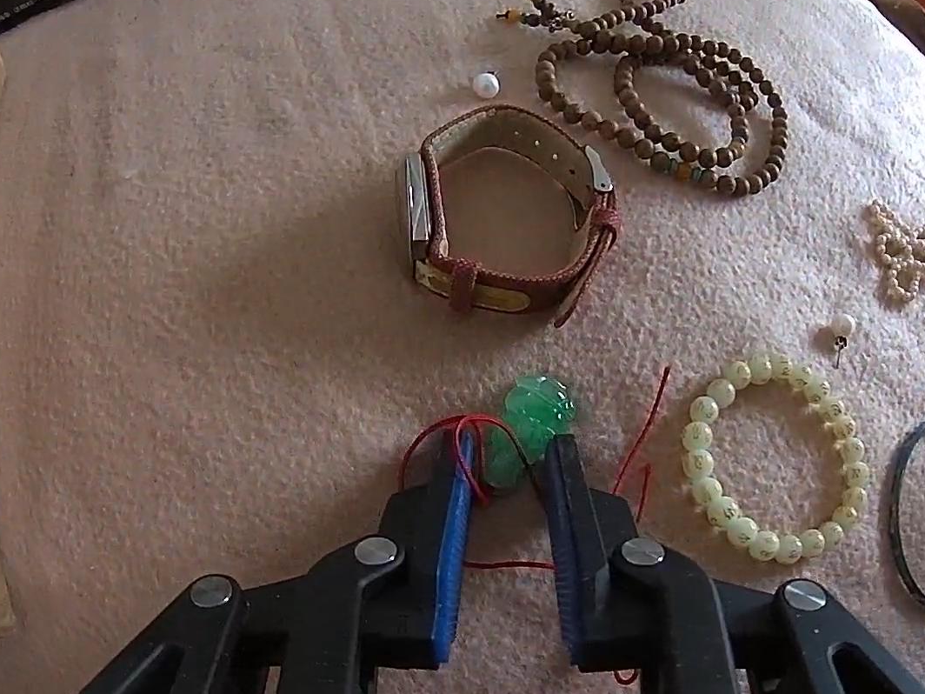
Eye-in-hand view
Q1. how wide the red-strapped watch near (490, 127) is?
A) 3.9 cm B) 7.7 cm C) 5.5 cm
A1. C

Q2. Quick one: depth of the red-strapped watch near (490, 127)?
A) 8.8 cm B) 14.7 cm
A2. B

